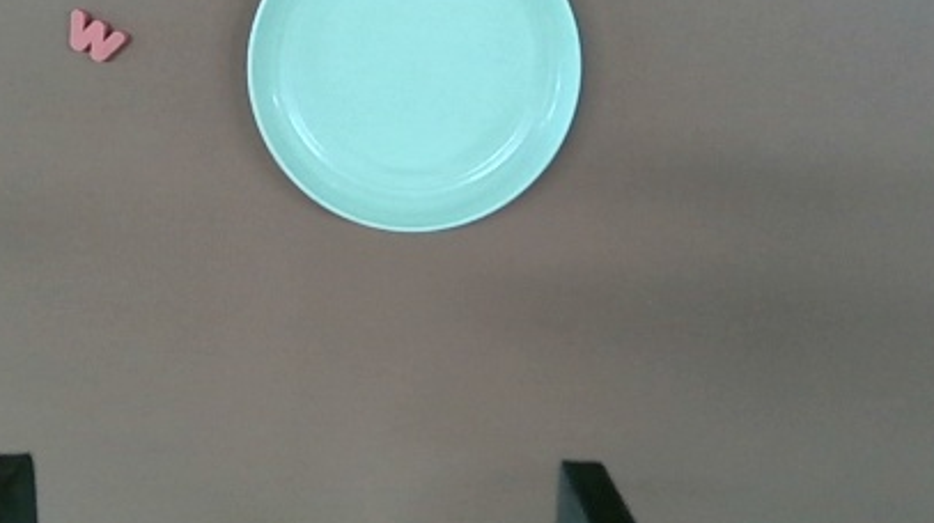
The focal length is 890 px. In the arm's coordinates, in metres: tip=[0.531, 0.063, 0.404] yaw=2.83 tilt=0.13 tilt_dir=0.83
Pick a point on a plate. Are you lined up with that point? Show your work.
Plate: pixel (416, 51)
Going straight down, the gripper lands at: (374, 104)
Offset right in the image ~ 0.026 m
Offset up in the image ~ 0.034 m
Image right, in the arm's axes = (cos(yaw), sin(yaw)) = (cos(2.83), sin(2.83)) = (-0.952, 0.307)
Image up, in the arm's axes = (-sin(yaw), cos(yaw)) = (-0.307, -0.952)
Move = offset right * image right + offset up * image up = 0.026 * (-0.952, 0.307) + 0.034 * (-0.307, -0.952) = (-0.035, -0.024) m
New position = tip + move = (0.531, 0.063) + (-0.035, -0.024) = (0.496, 0.039) m
Length of the move = sqrt((-0.035)**2 + (-0.024)**2) = 0.042 m
Lined up (within 0.02 m)? 0.042 >= 0.02, so no
